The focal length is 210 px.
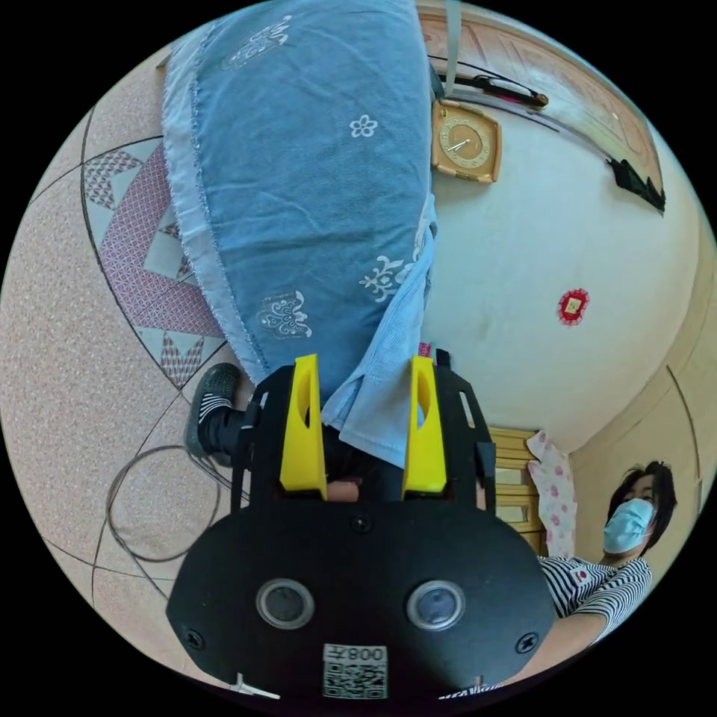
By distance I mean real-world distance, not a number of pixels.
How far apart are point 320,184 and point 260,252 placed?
0.157 metres

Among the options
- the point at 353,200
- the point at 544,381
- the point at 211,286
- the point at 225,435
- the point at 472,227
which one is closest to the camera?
the point at 353,200

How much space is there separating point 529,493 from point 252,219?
3.523m

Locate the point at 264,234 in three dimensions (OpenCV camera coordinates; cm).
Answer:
(-15.4, -20.8, 27.8)

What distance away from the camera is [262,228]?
270mm

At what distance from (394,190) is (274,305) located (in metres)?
0.296

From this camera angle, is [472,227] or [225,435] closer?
[225,435]

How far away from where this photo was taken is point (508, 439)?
98.10 inches

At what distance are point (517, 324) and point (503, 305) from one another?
0.259 metres

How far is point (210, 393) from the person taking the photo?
0.661 meters

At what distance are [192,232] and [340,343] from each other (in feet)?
1.333

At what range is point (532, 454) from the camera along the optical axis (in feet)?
7.326

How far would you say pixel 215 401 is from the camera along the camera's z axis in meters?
0.619

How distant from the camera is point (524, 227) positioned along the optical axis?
3.495ft

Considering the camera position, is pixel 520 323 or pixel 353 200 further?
pixel 520 323

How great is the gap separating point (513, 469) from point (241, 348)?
10.762 ft

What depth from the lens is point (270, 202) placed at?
0.238 meters

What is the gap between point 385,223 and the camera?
243 millimetres

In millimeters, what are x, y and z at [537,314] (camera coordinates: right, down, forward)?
(1626, -467, 1480)

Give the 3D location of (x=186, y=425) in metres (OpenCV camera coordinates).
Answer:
(-0.683, 0.237, 0.629)

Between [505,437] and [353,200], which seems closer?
[353,200]

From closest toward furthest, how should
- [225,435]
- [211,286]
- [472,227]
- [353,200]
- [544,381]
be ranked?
[353,200]
[211,286]
[225,435]
[472,227]
[544,381]

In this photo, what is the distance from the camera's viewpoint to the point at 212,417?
58.0 cm
